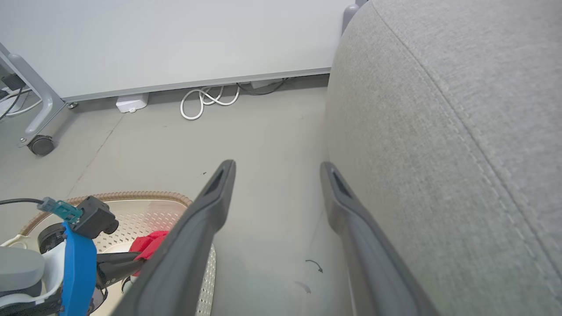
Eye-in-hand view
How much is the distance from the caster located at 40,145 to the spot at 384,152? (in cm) 91.4 cm
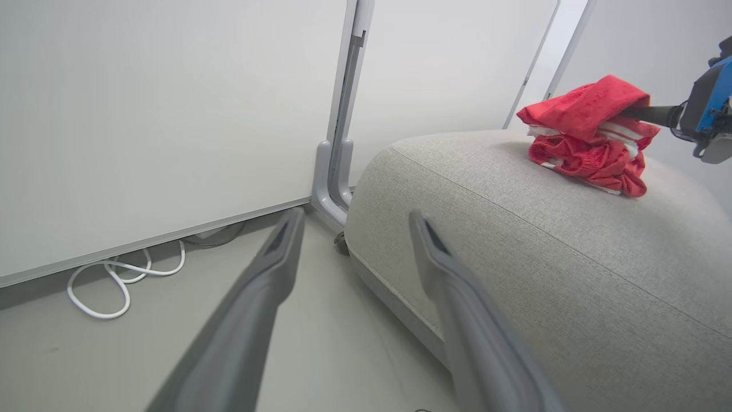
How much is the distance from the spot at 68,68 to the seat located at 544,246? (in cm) 63.1 cm
